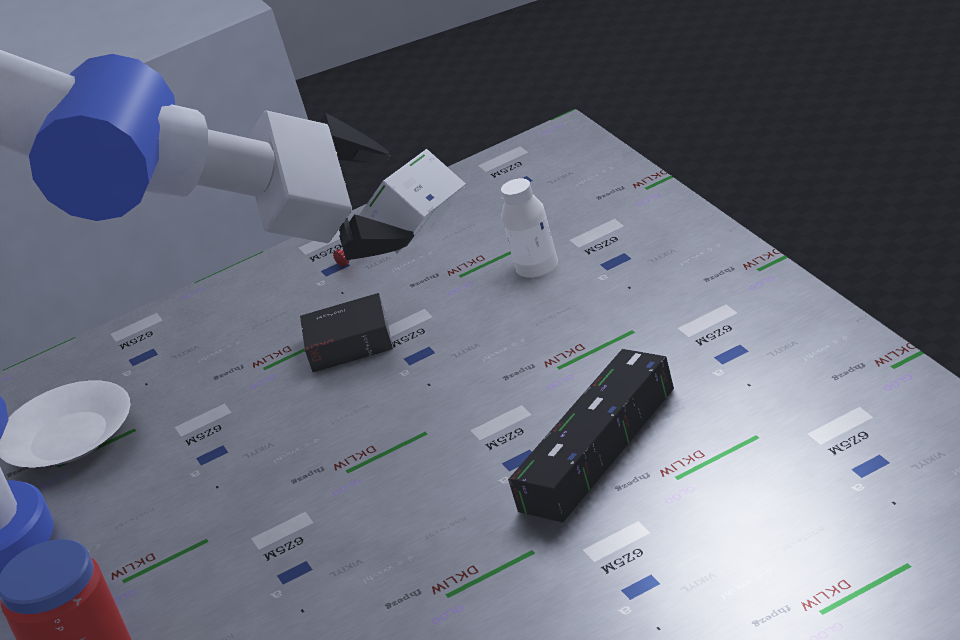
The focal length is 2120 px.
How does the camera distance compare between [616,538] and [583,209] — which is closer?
[616,538]

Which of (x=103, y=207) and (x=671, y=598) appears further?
(x=671, y=598)

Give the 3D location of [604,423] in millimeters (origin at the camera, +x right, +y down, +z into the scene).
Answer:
(110, 91, 1871)

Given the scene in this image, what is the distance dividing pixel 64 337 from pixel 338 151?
1.906 meters

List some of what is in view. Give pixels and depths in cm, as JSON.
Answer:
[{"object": "jar", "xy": [59, 595], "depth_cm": 171.0}]

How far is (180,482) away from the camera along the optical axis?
6.646 feet

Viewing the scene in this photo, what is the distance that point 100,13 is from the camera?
3.635 metres

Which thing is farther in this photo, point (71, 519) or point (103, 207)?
point (71, 519)

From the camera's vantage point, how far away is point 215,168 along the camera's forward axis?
1640 mm

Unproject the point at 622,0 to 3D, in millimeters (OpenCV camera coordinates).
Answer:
(321, -721, 4783)

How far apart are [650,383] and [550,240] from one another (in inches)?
11.77

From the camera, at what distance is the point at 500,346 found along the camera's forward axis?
2085 millimetres

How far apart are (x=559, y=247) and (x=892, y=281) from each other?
1.519m

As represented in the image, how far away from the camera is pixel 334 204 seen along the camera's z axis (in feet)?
5.468

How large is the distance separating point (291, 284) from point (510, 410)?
1.297ft

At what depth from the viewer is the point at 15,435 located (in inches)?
84.41

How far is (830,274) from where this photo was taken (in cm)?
366.5

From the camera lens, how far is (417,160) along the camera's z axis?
1758 mm
